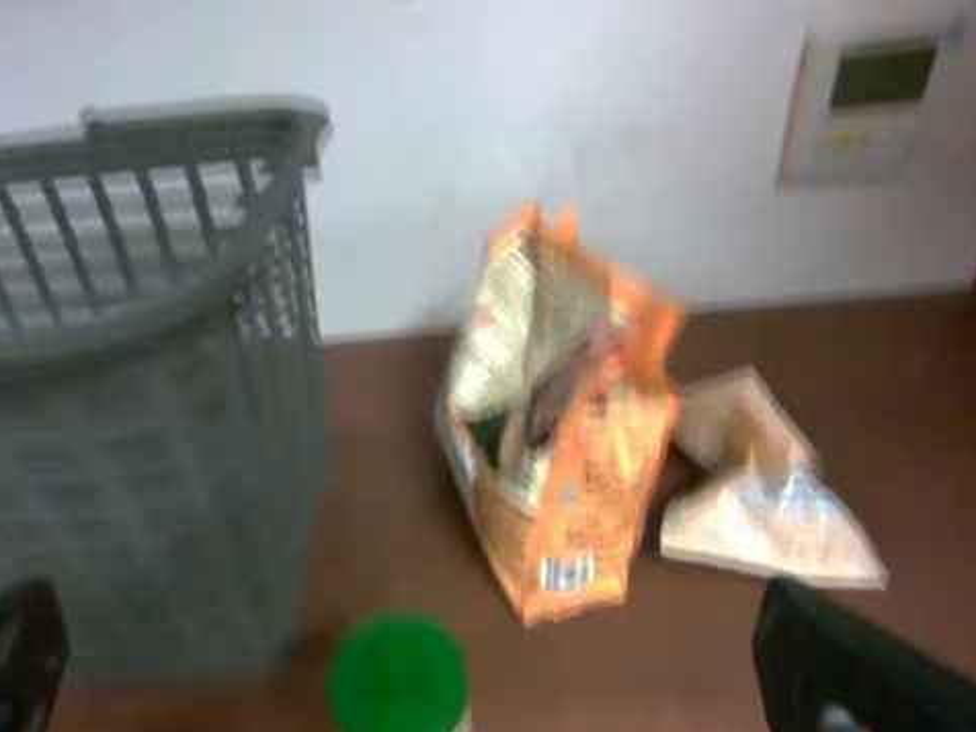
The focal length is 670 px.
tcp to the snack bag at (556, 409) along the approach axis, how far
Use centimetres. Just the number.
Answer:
26.0
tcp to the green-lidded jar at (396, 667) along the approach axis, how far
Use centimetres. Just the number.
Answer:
15.3
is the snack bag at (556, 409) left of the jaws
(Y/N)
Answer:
N
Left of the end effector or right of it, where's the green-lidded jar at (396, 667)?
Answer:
left
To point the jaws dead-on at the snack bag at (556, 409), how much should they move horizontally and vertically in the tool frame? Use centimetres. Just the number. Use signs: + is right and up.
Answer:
(7.7, -10.6)
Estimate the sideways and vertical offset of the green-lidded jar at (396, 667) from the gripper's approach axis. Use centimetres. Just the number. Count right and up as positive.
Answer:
(-1.0, -18.7)
